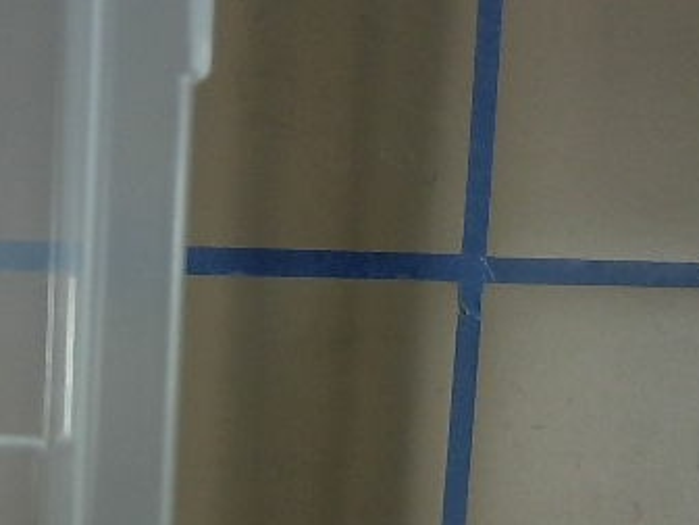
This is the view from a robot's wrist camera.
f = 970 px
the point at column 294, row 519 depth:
0.352 meters
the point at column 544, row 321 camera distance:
0.377 meters
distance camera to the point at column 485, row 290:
0.368 meters
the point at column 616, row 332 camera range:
0.387 meters
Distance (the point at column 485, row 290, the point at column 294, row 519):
0.111 meters
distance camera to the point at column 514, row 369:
0.375 meters
